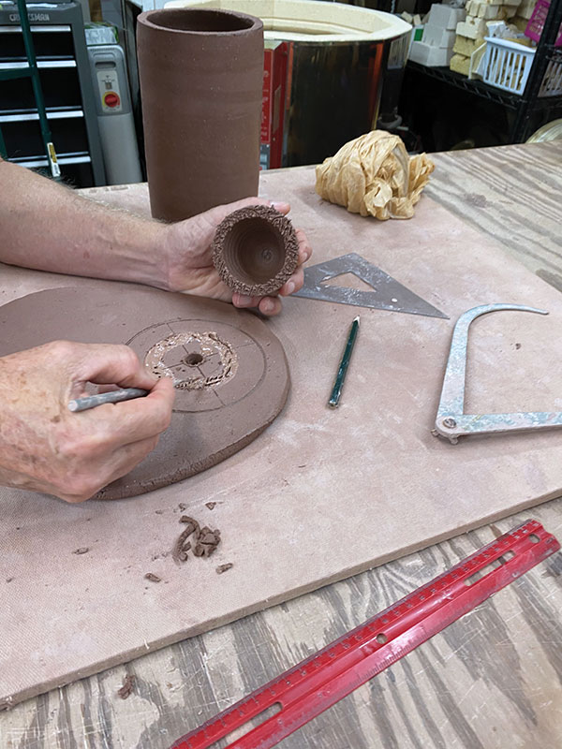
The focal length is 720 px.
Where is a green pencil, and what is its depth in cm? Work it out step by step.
Pixel: (344, 365)
Edges: (332, 407), (358, 315)
Size in the image = √((358 - 332)² + (407 - 315)²) = 96 px
Physical size ≈ 8.7 cm
Distance = focal length · physical size / size in the image = 720 · 8.7 / 96 = 65.2 cm
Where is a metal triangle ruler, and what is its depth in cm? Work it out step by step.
Pixel: (359, 297)
Edges: (304, 272), (447, 317)
Size in the image = √((447 - 304)² + (317 - 272)²) = 150 px
Physical size ≈ 15.9 cm
Distance = focal length · physical size / size in the image = 720 · 15.9 / 150 = 76.3 cm
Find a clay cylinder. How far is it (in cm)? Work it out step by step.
Pixel: (200, 108)
Edges: (199, 212), (200, 10)
Size in the image = √((200 - 199)² + (212 - 10)²) = 202 px
Physical size ≈ 20.6 cm
Distance = focal length · physical size / size in the image = 720 · 20.6 / 202 = 73.4 cm
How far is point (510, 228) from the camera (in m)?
0.928
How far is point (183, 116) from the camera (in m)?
0.728
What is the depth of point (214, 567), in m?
0.514
